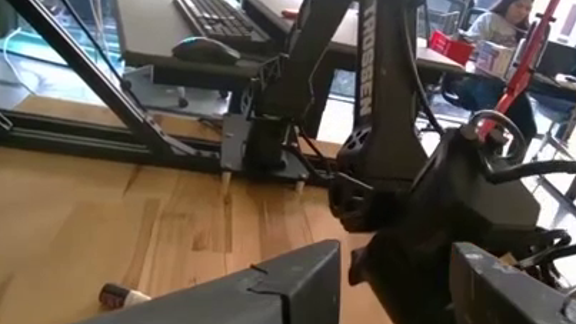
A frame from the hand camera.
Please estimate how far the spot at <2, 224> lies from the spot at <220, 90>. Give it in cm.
54.1 cm

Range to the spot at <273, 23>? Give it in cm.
116.6 cm

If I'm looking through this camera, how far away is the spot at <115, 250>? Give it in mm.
502 mm

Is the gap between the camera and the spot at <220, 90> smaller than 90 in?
yes

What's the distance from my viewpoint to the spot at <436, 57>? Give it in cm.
117.1 cm

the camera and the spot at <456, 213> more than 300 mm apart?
no

